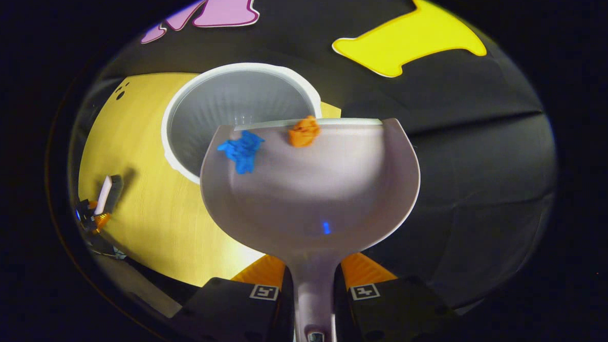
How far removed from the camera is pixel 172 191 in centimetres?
33.3

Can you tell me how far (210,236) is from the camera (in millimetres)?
344

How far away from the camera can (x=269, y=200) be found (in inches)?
6.34

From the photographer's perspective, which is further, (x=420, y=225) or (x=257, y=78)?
(x=420, y=225)

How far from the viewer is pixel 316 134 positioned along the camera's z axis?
0.554 ft

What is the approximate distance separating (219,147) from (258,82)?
157 millimetres

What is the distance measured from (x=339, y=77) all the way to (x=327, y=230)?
36.4 cm

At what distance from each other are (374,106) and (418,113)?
0.14 m

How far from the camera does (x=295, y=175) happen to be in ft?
0.55

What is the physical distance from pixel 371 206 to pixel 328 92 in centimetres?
37.5

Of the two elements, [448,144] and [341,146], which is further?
[448,144]

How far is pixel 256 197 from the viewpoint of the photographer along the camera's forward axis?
0.16 meters

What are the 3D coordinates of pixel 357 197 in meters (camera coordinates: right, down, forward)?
(0.053, 0.030, 0.154)

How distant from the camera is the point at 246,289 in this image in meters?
0.06

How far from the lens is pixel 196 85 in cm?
17.6

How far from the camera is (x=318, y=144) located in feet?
0.56

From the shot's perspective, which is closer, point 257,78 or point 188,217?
point 257,78

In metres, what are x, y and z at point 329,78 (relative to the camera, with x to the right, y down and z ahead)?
(0.059, -0.253, 0.333)

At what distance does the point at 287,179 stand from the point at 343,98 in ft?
1.19

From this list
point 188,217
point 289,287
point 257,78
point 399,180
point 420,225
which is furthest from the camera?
point 420,225

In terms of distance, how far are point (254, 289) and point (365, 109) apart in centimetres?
51.9

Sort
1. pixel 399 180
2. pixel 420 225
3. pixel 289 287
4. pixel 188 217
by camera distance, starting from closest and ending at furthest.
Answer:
pixel 289 287 → pixel 399 180 → pixel 188 217 → pixel 420 225

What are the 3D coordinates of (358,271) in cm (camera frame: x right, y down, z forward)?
(3.5, 7.4, 8.3)
